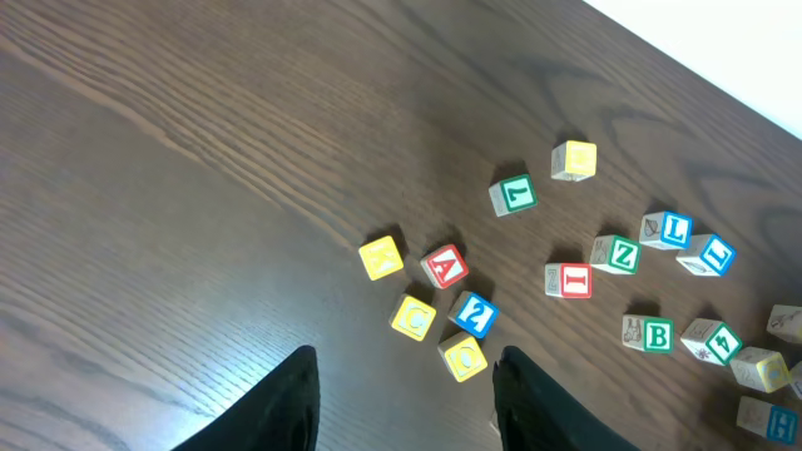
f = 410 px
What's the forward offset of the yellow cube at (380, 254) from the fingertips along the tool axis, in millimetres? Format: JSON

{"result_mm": 232}

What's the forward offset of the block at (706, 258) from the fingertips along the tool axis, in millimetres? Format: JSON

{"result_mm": 263}

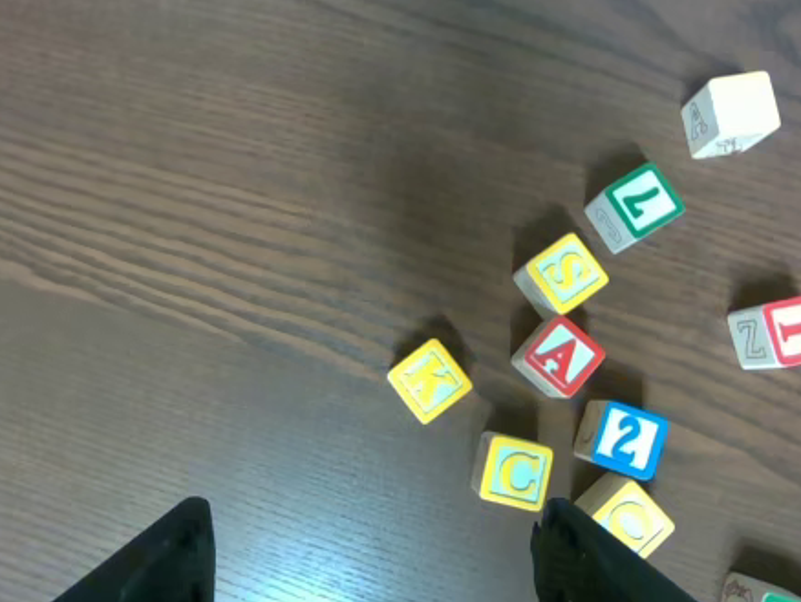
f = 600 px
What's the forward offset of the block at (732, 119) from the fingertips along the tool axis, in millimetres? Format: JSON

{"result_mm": 234}

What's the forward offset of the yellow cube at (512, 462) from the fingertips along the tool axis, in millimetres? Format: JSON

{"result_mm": 148}

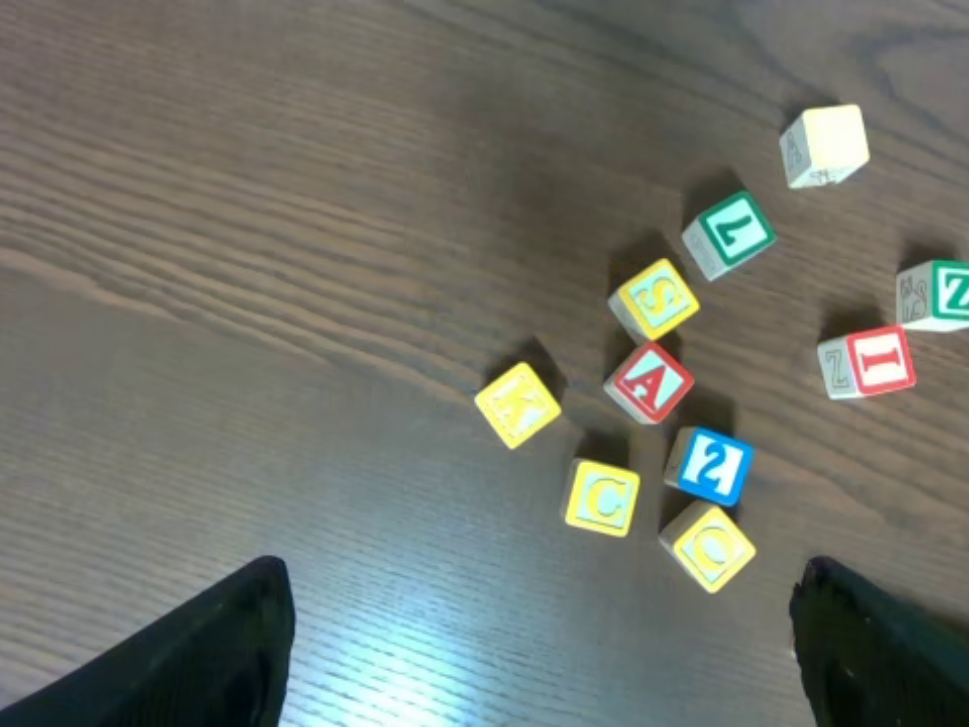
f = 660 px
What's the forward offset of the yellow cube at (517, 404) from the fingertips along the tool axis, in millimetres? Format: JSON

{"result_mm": 195}

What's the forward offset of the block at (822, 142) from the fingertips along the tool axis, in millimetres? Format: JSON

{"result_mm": 270}

